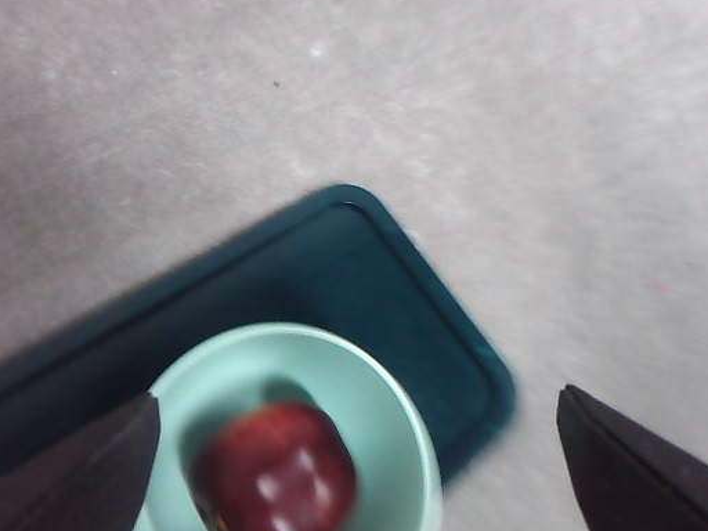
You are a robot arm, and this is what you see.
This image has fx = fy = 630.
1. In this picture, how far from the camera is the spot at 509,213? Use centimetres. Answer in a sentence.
The spot at 509,213 has a depth from the camera of 39.6 centimetres.
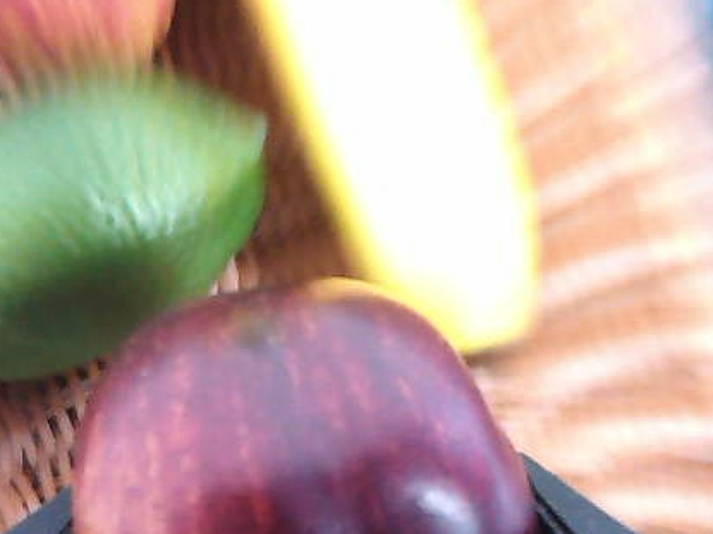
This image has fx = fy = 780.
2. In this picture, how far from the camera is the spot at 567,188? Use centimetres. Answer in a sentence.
The spot at 567,188 has a depth from the camera of 18.0 centimetres.
